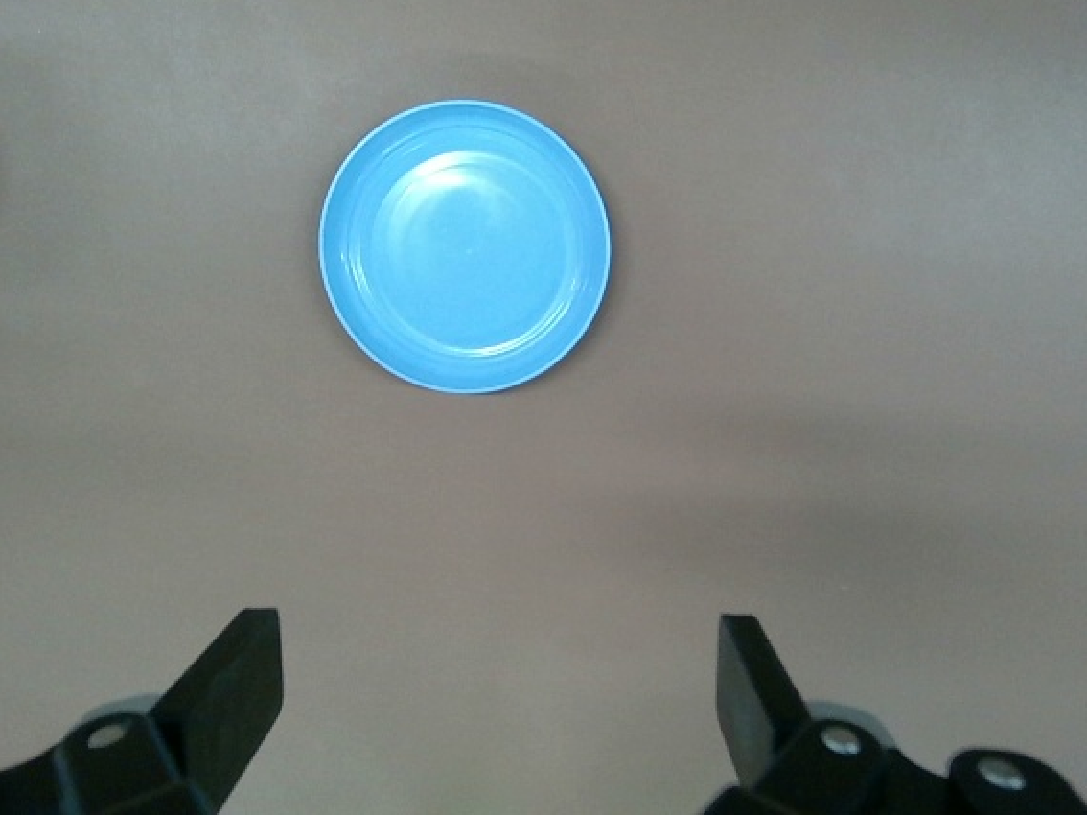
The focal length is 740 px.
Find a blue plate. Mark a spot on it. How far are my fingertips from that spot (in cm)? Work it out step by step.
Where the fingertips would meet: pixel (506, 628), depth ≈ 16.4 cm
Blue plate: pixel (462, 221), depth ≈ 52.1 cm
Ahead = object depth - fingertip depth = 52.1 - 16.4 = 35.7 cm
Right of the fingertips ≈ -5.4 cm
Down from the fingertips ≈ -15.5 cm
Total distance = √(ahead² + right² + down²) = √(35.7² + (-5.4)² + (-15.5)²) = 39.3 cm
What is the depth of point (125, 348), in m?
0.542
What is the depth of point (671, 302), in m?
0.538
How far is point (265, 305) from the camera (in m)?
0.537
